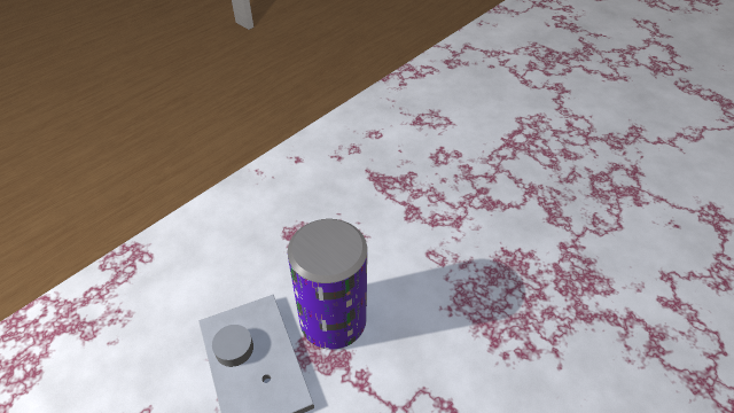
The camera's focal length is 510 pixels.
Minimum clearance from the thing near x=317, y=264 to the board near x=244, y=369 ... 1.4cm
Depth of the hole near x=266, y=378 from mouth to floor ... 0.9cm
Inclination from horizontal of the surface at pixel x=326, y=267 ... 0°
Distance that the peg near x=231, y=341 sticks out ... 1.4cm
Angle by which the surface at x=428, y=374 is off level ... 0°
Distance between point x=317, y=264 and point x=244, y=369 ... 13.7cm
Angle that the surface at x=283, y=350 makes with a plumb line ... 90°
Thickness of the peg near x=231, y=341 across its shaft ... 3.5cm
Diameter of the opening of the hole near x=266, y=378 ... 0.8cm
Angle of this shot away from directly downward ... 42°
